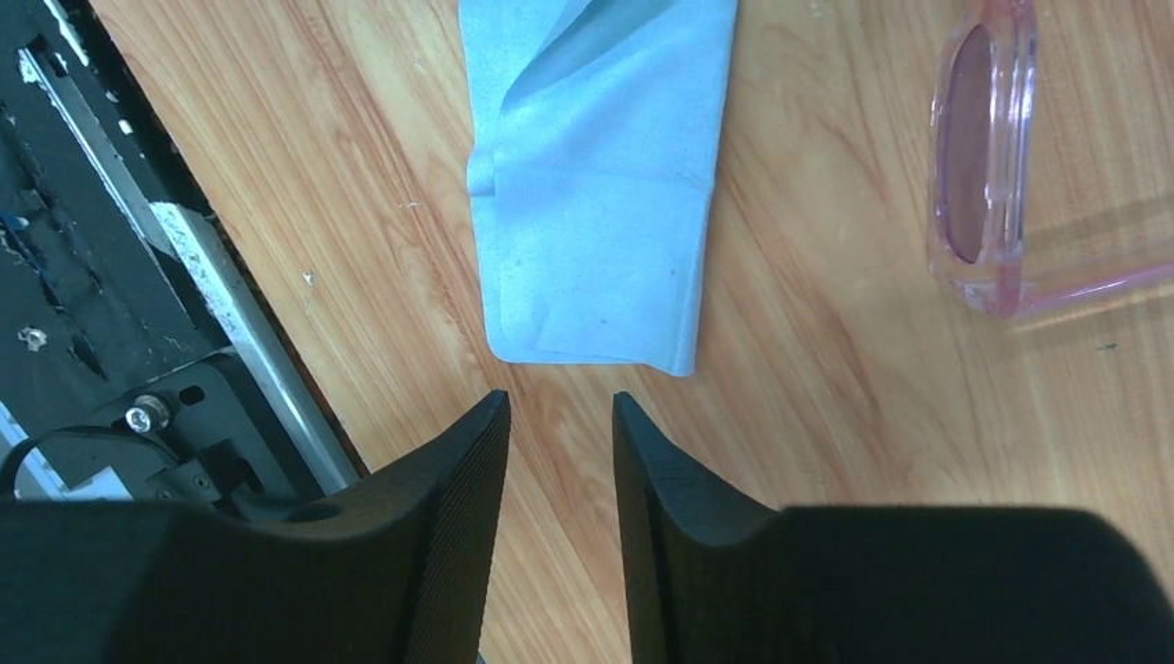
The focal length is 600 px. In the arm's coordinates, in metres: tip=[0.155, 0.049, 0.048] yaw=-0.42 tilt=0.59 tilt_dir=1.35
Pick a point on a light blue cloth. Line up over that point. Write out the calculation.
Light blue cloth: at (597, 72)
Spot straight below the gripper: (579, 355)
Error right in the image ≈ 0.005 m
Error up in the image ≈ 0.081 m
Image right, in the arm's axes = (cos(yaw), sin(yaw)) = (cos(-0.42), sin(-0.42)) = (0.913, -0.408)
Image up, in the arm's axes = (-sin(yaw), cos(yaw)) = (0.408, 0.913)
Move = error right · image right + error up · image up = 0.005 · (0.913, -0.408) + 0.081 · (0.408, 0.913) = (0.038, 0.072) m
New position = tip + move = (0.155, 0.049) + (0.038, 0.072) = (0.193, 0.121) m
Length of the move = √(0.038² + 0.072²) = 0.081 m
Lined up already (within 0.02 m)? 0.081 ≥ 0.02, so no
